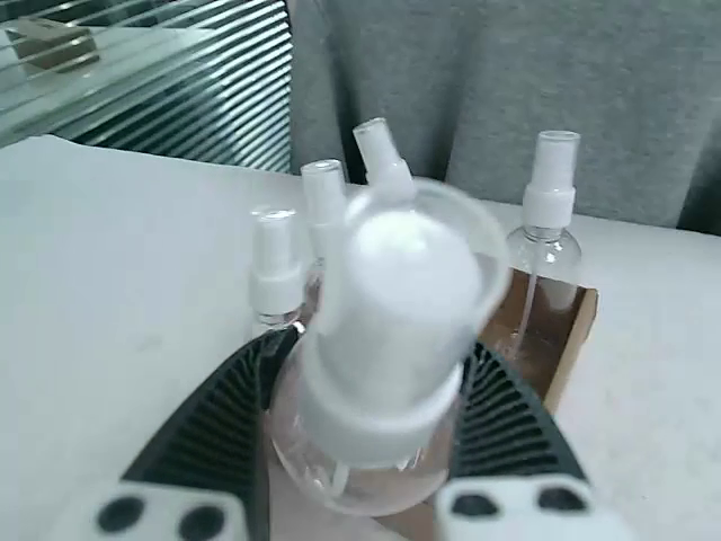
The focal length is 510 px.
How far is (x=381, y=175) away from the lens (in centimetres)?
26.4

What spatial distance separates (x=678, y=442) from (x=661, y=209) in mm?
190

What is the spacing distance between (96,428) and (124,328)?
9.0 cm

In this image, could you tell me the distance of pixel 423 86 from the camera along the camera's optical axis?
436 mm

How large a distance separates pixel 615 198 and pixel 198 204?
0.391 meters

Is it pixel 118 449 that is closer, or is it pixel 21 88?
pixel 118 449

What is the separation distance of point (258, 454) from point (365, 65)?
0.436m

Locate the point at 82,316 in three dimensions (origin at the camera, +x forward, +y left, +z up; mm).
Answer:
(398, 225, -36)

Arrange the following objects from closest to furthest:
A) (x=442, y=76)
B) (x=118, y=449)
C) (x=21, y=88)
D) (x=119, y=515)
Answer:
(x=119, y=515), (x=118, y=449), (x=442, y=76), (x=21, y=88)

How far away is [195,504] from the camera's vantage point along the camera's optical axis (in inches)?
2.87

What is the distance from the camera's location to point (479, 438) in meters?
0.093

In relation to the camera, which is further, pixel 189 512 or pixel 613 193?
pixel 613 193

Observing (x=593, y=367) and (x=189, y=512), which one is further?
(x=593, y=367)

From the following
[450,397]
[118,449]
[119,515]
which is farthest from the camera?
[118,449]

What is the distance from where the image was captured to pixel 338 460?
112 mm

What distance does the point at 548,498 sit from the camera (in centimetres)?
7.6

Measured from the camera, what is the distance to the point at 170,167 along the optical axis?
23.29 inches

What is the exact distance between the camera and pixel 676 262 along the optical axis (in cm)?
39.2

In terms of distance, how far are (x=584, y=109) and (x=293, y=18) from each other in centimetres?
28.8

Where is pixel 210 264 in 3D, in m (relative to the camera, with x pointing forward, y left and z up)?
(0.444, 0.140, 0.006)

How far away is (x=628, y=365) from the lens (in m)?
0.321

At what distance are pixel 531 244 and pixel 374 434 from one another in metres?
0.172

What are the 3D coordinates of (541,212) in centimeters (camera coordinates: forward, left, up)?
(23.9, -8.0, 2.7)
